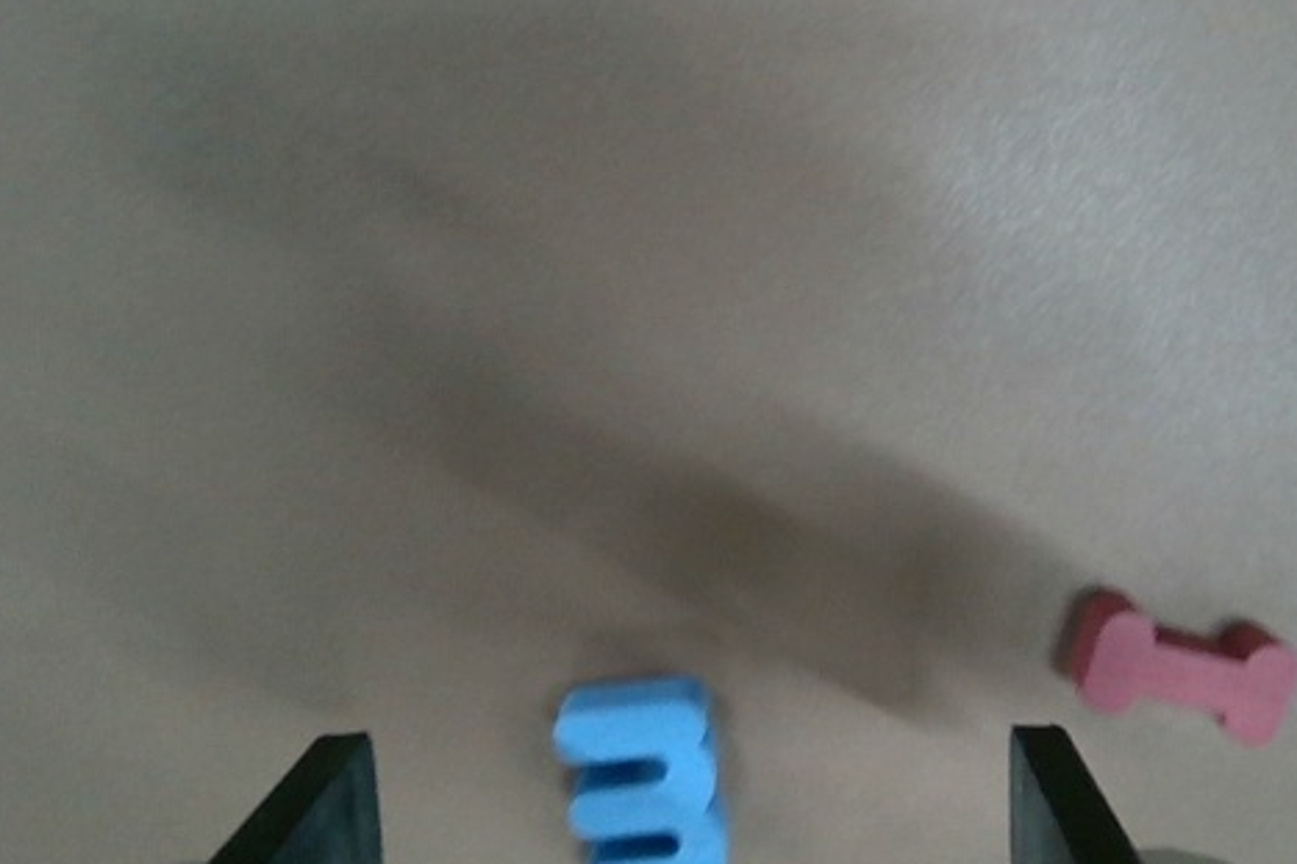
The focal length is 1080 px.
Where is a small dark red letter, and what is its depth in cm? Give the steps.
Pixel: (1178, 668)
Edges: (1058, 639), (1294, 694)
Size in the image = √((1294 - 1058)² + (694 - 639)²) = 242 px
Physical size ≈ 3.6 cm
Distance from the camera = focal length · physical size / size in the image = 1080 · 3.6 / 242 = 16.1 cm
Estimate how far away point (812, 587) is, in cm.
16.7
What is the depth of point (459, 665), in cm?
17.1
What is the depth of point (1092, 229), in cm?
15.4
